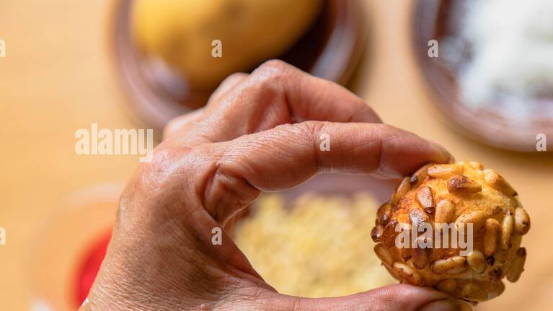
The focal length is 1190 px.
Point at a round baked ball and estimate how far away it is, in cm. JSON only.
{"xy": [447, 229], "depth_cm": 36.2}
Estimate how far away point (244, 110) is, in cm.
39.0
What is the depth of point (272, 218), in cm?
51.6
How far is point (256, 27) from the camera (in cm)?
51.1
